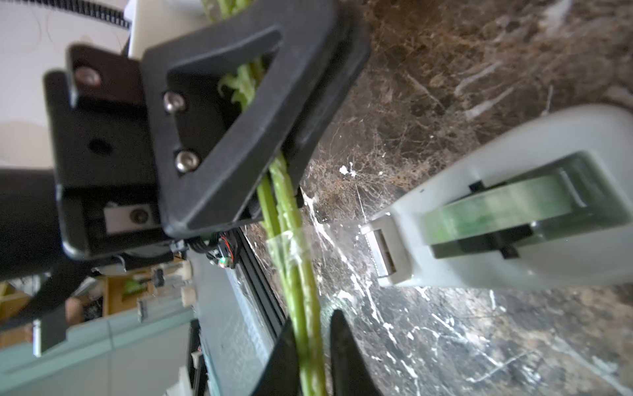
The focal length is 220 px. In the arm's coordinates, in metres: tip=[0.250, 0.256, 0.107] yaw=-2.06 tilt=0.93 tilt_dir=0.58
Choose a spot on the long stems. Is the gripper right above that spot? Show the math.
Long stems: pixel (298, 291)
Where the gripper would land: (421, 268)
Gap right in the image ≈ 0.009 m (measured parallel to the ground, though from here the point appears left of the landing spot)
Gap up in the image ≈ 0.021 m (measured parallel to the ground, though from here the point appears below the landing spot)
Image right, in the arm's axes = (cos(yaw), sin(yaw)) = (cos(-2.06), sin(-2.06)) = (-0.470, -0.883)
Image up, in the arm's axes = (-sin(yaw), cos(yaw)) = (0.883, -0.470)
Move = gap right * image right + gap up * image up = 0.009 * (-0.470, -0.883) + 0.021 * (0.883, -0.470) = (0.014, -0.018) m
New position = tip + move = (0.250, 0.256) + (0.014, -0.018) = (0.264, 0.238) m
Length of the move = sqrt(0.014^2 + (-0.018)^2) = 0.023 m
Lined up (within 0.02 m)? 0.023 >= 0.02, so no
